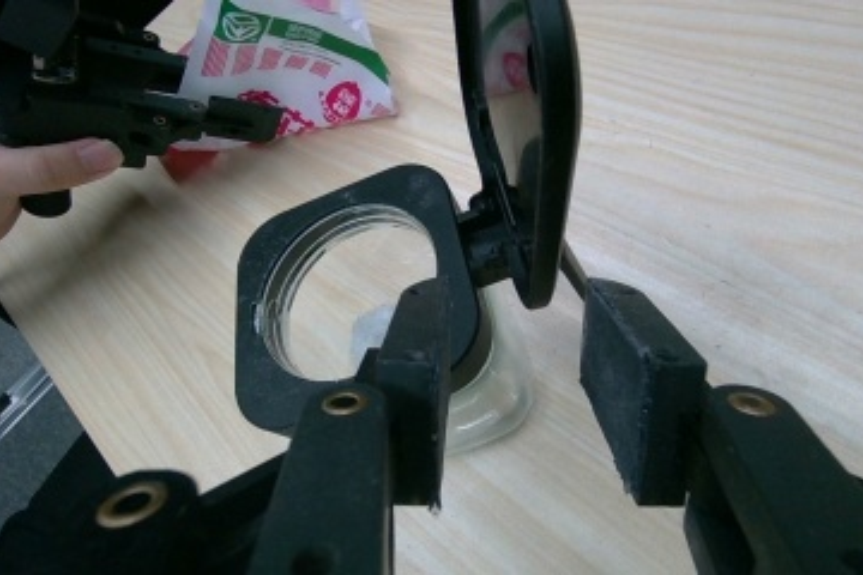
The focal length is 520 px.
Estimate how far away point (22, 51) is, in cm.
22.6
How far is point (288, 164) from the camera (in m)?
0.31
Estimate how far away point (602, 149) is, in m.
0.24
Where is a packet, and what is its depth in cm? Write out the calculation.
Pixel: (281, 53)
Edges: (188, 68), (387, 68)
Size in the image = 387 - 188 = 199 px
Physical size ≈ 10.2 cm
Depth = focal length * physical size / size in the image = 520 * 10.2 / 199 = 26.7 cm
